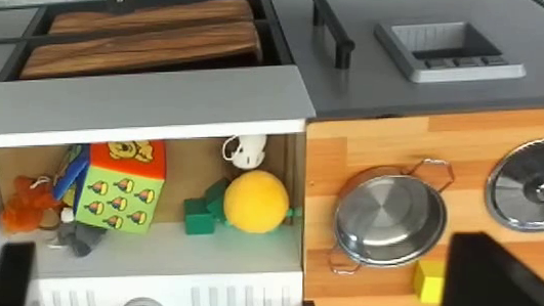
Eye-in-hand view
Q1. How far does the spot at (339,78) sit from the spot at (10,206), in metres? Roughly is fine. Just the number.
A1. 0.40

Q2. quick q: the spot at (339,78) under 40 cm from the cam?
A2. no

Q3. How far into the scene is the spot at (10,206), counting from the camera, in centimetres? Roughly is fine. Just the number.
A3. 82

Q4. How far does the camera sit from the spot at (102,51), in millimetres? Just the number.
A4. 1017

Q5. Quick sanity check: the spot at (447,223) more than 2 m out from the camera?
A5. no

